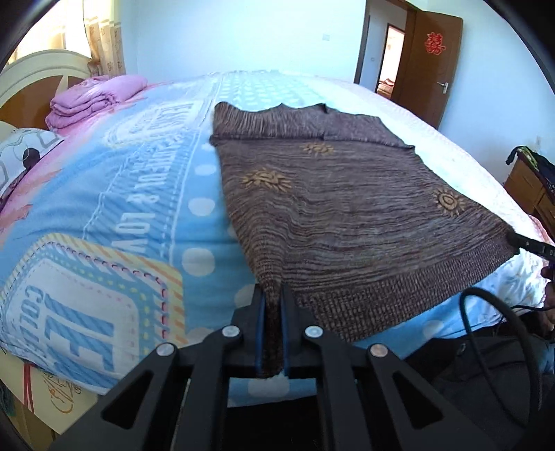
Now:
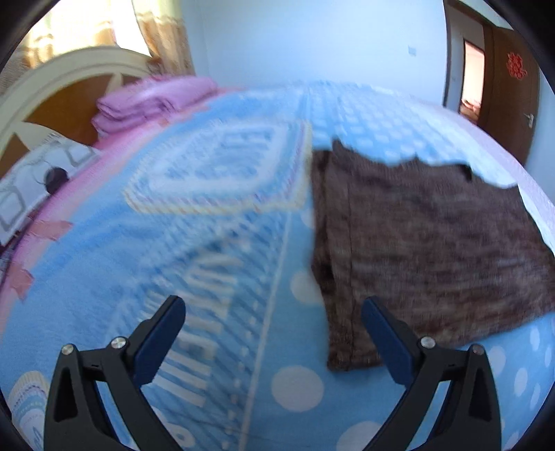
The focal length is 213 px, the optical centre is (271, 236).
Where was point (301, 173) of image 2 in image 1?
[208, 118]
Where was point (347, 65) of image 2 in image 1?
[263, 54]
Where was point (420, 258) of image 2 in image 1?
[267, 134]
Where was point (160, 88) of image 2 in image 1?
[103, 86]
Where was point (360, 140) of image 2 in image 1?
[249, 103]
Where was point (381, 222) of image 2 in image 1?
[245, 126]
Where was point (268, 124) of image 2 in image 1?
[190, 101]
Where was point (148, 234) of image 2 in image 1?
[127, 151]
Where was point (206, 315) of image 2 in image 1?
[164, 161]
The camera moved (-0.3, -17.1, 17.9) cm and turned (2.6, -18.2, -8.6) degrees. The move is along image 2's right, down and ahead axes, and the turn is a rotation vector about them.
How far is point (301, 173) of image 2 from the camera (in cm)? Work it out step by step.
Same point in image 1: (208, 118)
Lens distortion: too large to triangulate
Depth ≈ 25.3 cm
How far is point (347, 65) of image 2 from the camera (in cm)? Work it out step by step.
Same point in image 1: (263, 54)
Lens distortion: too large to triangulate
Depth ≈ 139.7 cm
